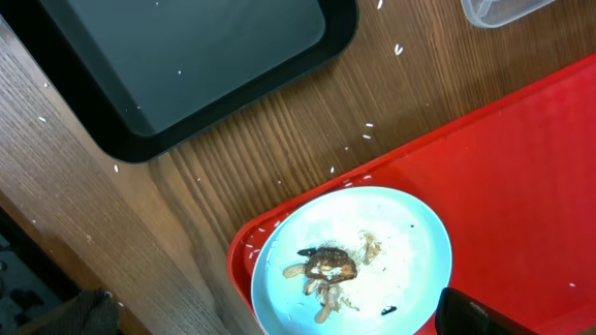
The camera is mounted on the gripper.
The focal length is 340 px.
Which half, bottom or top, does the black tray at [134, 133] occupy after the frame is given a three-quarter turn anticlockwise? top
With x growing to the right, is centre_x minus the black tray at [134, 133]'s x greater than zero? yes
